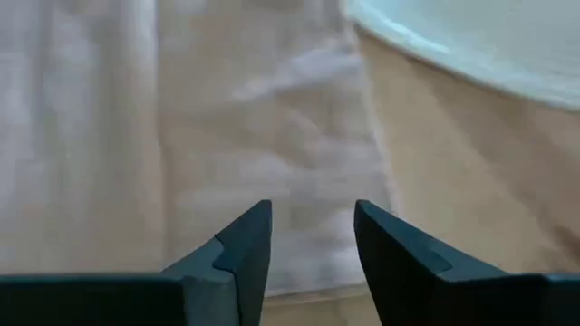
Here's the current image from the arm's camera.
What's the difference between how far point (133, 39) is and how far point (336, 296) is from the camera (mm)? Approximately 62mm.
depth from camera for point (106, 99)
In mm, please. Approximately 176mm.
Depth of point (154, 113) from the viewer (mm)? Approximately 167mm.
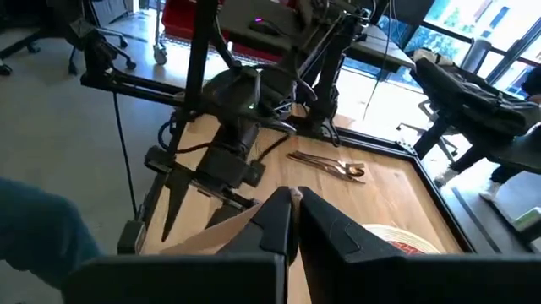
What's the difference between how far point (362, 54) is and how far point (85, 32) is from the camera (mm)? Approximately 411mm.
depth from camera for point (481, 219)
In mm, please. Approximately 2071mm.
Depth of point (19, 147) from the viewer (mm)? Approximately 1397mm.
